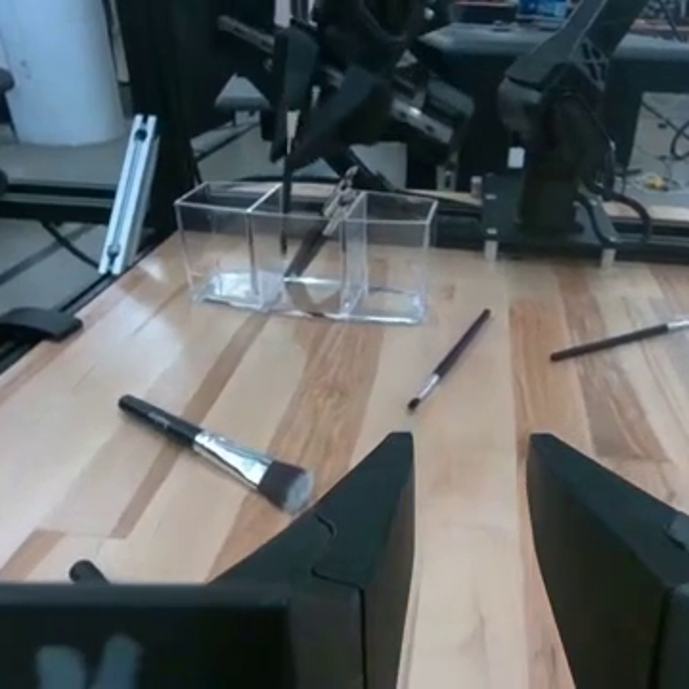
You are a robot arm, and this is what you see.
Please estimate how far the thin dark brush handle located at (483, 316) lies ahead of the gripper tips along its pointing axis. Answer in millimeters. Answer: 347 millimeters.
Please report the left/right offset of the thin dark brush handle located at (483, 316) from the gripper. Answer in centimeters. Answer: Right 4.2 centimeters.
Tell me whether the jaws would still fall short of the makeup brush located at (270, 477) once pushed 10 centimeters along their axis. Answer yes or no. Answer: Yes.
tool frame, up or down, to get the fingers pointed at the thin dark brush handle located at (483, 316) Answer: Down.
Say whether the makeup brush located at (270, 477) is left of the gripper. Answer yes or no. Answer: Yes.
